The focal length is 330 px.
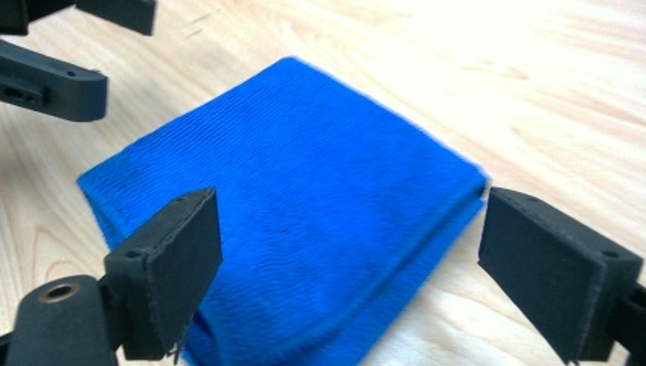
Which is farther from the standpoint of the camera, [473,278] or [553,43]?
[553,43]

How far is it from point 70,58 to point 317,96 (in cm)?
25.5

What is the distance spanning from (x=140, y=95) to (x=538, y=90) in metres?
0.282

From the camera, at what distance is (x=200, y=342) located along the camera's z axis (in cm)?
12.5

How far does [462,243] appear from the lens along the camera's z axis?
15.7 cm

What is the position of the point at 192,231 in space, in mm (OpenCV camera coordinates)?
(-30, 11, 77)

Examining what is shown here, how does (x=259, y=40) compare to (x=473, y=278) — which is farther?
(x=259, y=40)

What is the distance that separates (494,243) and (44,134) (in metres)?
0.289

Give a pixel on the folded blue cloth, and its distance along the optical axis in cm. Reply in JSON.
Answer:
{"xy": [305, 221], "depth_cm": 15.0}

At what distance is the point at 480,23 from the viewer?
0.267m

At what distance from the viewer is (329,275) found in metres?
0.135

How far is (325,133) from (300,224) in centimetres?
5.3

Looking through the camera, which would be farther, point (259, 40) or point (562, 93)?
point (259, 40)

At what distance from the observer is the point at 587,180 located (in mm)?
171

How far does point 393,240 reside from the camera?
139 millimetres

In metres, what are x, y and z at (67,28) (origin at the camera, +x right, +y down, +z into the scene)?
(-0.257, -0.156, 0.332)

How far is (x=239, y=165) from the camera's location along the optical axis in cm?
16.9

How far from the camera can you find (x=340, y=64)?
25.0cm
